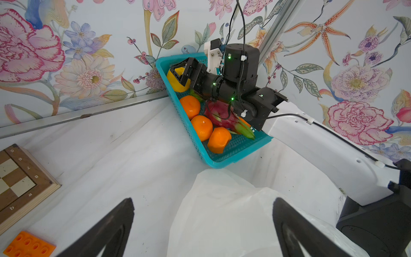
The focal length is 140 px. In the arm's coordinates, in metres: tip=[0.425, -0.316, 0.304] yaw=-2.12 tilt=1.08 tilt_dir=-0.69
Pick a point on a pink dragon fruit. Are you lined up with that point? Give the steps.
Pink dragon fruit: pixel (219, 113)
Spot straight below the gripper: (169, 224)
Gap right in the image ≈ 0.107 m
Gap up in the image ≈ 0.254 m
Image right, in the arm's axes = (cos(yaw), sin(yaw)) = (cos(-2.12), sin(-2.12)) = (-0.522, -0.853)
Image up, in the arm's axes = (-sin(yaw), cos(yaw)) = (0.853, -0.522)
Move = gap right × image right + gap up × image up = 0.107 × (-0.522, -0.853) + 0.254 × (0.853, -0.522) = (0.161, -0.224) m
Goal = tip + move = (0.425, -0.316) + (0.161, -0.224) = (0.586, -0.540) m
Distance to move = √(0.161² + (-0.224)²) = 0.276 m
Lined up (within 0.02 m)? 0.276 ≥ 0.02, so no
